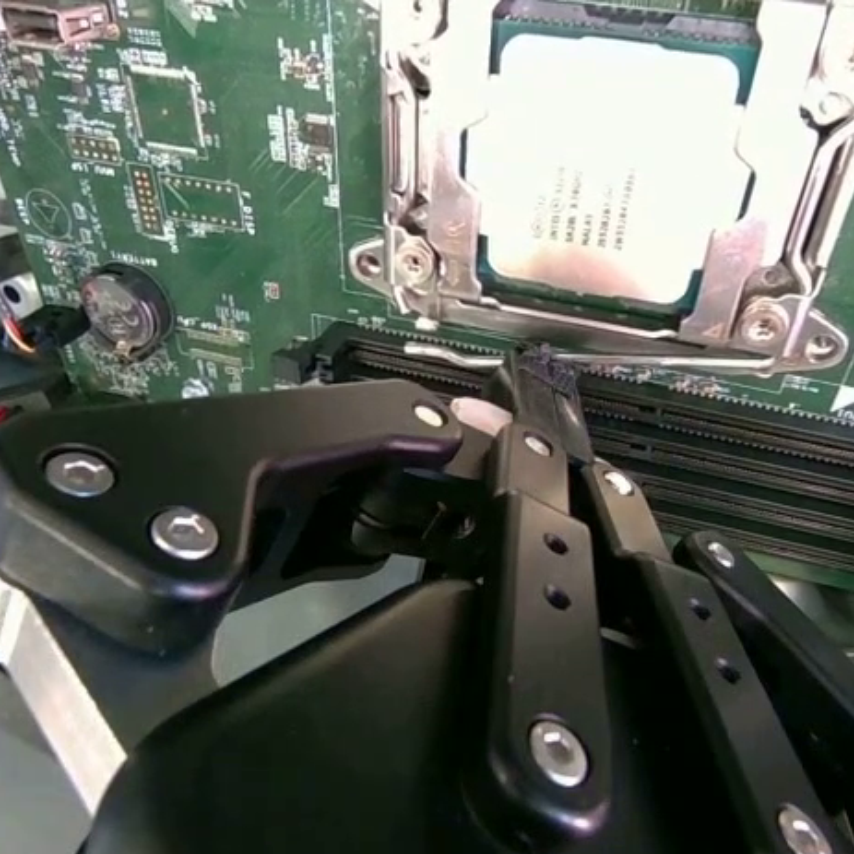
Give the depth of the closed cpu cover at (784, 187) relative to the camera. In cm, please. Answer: Approx. 12.1 cm
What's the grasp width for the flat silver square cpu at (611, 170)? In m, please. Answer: Approx. 0.047 m
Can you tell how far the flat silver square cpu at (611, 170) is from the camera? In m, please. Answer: Approx. 0.126 m
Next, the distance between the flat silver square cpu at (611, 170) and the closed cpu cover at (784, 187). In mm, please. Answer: Approx. 29 mm
